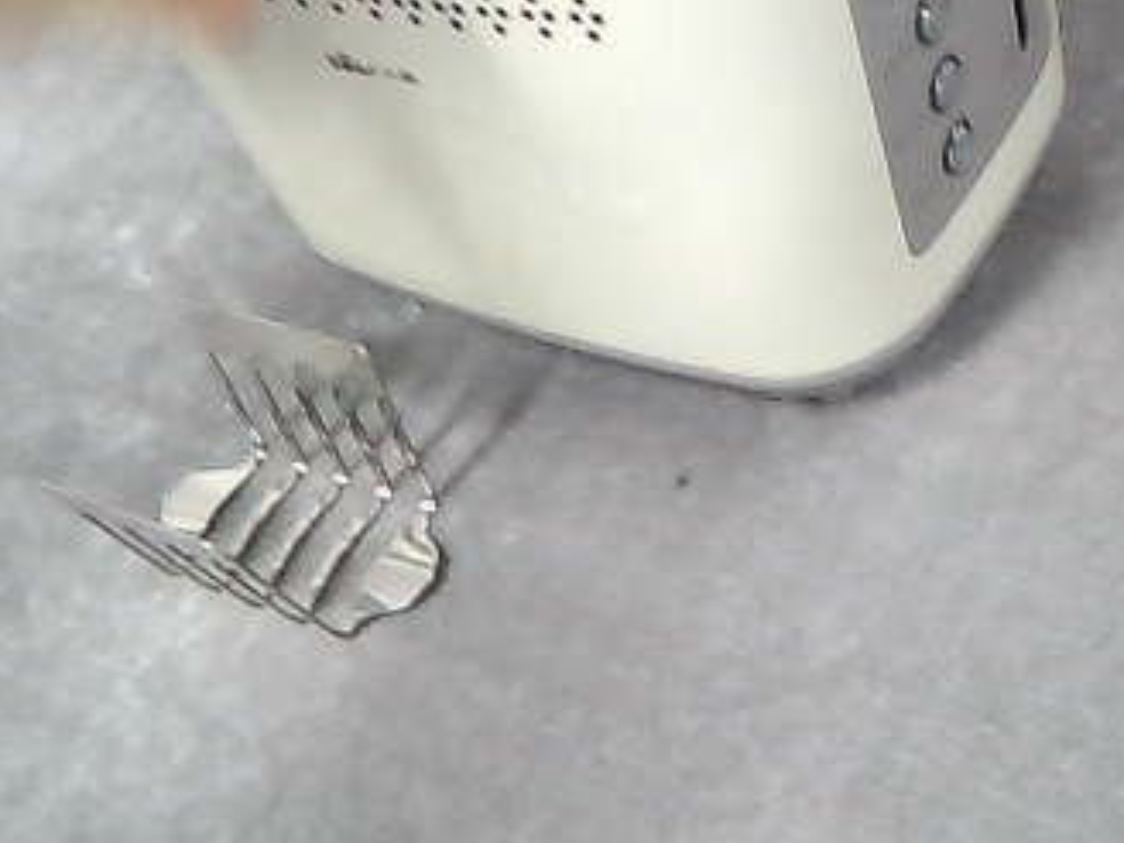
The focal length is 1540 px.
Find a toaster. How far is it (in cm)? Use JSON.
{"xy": [700, 104], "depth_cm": 35.5}
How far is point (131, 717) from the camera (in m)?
0.479
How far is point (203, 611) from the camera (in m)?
0.493
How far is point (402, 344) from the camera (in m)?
0.529
